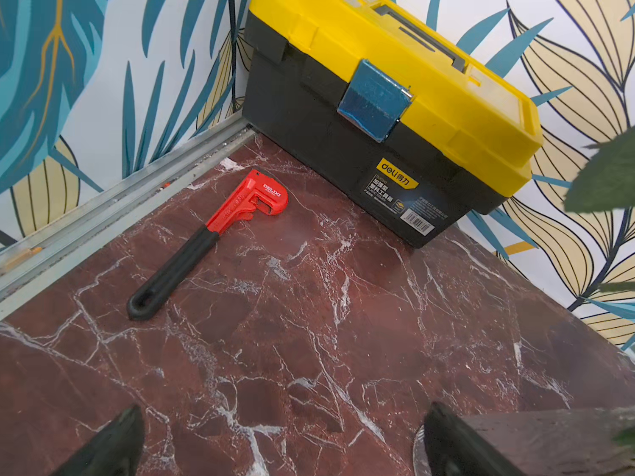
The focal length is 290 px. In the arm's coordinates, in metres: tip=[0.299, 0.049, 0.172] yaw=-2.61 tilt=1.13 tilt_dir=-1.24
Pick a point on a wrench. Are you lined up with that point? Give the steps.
Wrench: at (213, 229)
Going straight down, the gripper lands at: (201, 445)
Gap right in the picture ≈ -0.019 m, ignoring height (the point only appears right of the landing spot because of the viewpoint)
Gap up in the picture ≈ 0.181 m
Picture right, in the arm's axes = (cos(yaw), sin(yaw)) = (cos(-2.61), sin(-2.61)) = (-0.862, -0.507)
Picture up, in the arm's axes = (-sin(yaw), cos(yaw)) = (0.507, -0.862)
Move = gap right · picture right + gap up · picture up = -0.019 · (-0.862, -0.507) + 0.181 · (0.507, -0.862) = (0.108, -0.146) m
New position = tip + move = (0.299, 0.049) + (0.108, -0.146) = (0.407, -0.097) m
Length of the move = √(0.108² + (-0.146)²) = 0.182 m
Lined up (within 0.02 m)? 0.182 ≥ 0.02, so no
